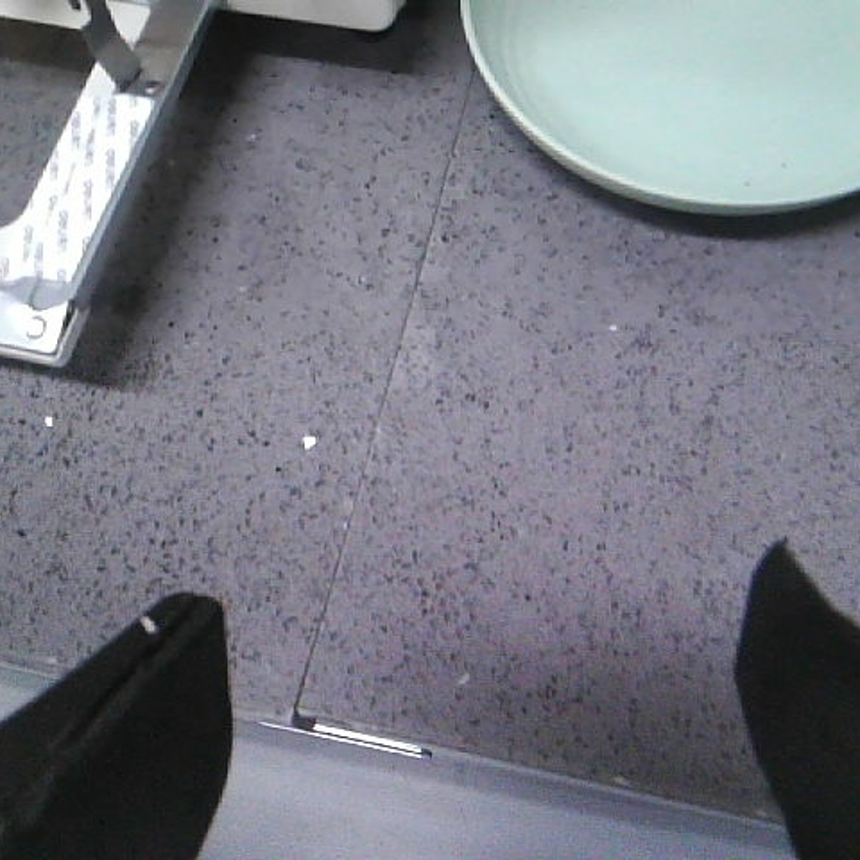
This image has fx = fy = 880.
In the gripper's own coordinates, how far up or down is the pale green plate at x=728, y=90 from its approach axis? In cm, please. up: 6.6
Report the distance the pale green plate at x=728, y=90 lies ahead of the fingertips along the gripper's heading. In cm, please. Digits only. 27.4
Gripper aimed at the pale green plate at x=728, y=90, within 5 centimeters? no
